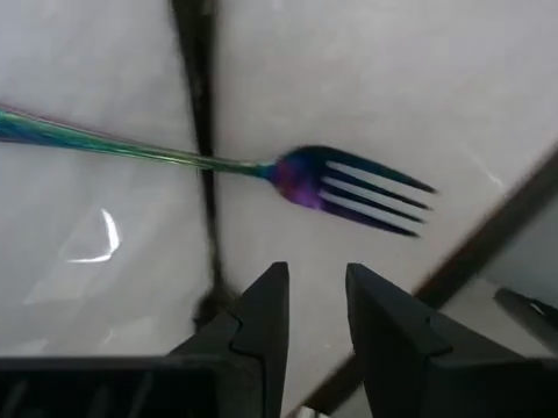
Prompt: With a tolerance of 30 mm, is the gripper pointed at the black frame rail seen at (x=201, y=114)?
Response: No

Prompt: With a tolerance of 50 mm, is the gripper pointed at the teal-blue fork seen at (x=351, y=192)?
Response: Yes

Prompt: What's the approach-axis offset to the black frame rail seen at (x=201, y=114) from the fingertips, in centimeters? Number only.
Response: 3.2

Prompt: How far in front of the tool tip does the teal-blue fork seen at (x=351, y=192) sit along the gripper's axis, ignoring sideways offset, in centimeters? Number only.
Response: 4.3

